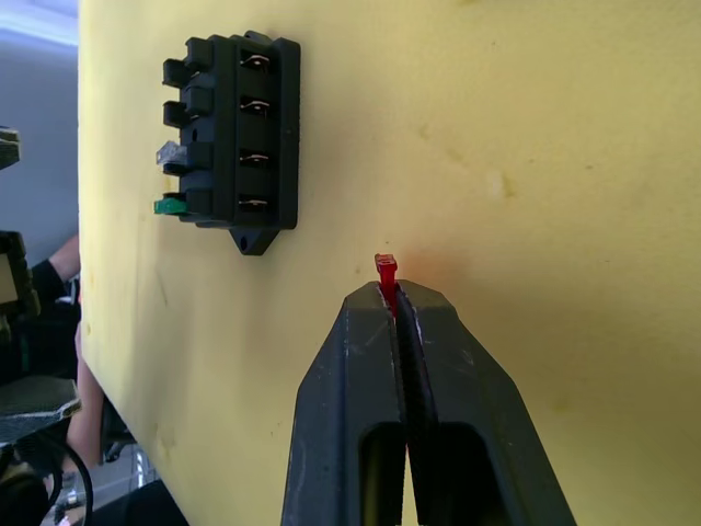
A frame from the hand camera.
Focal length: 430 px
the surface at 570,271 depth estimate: 0.08 meters
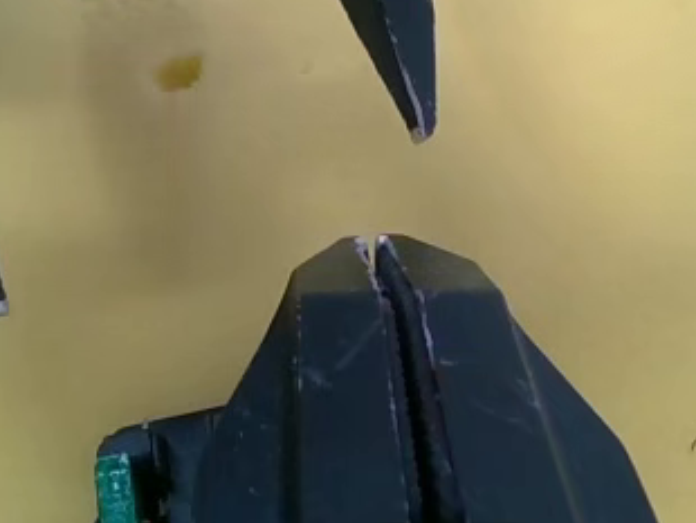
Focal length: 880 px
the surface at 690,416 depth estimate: 0.16 meters
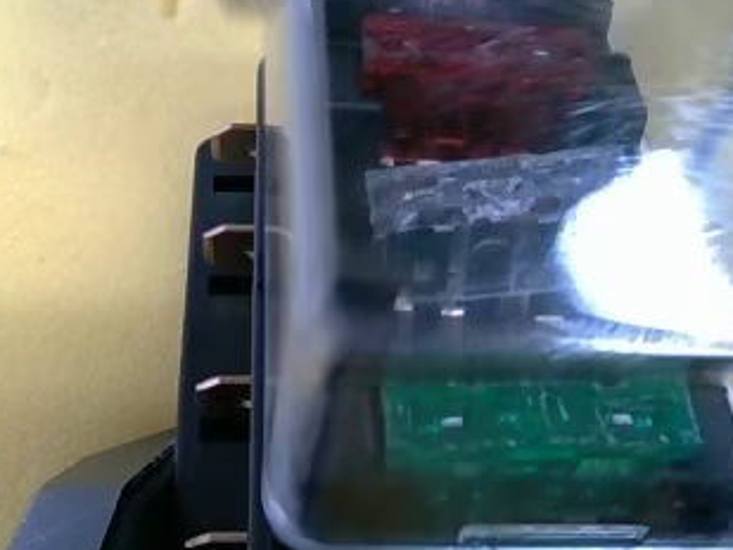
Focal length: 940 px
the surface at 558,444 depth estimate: 0.06 meters
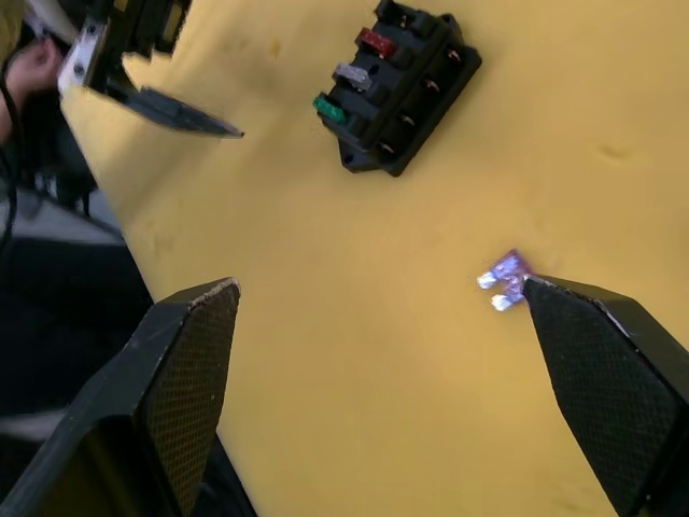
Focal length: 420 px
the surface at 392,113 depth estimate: 0.18 meters
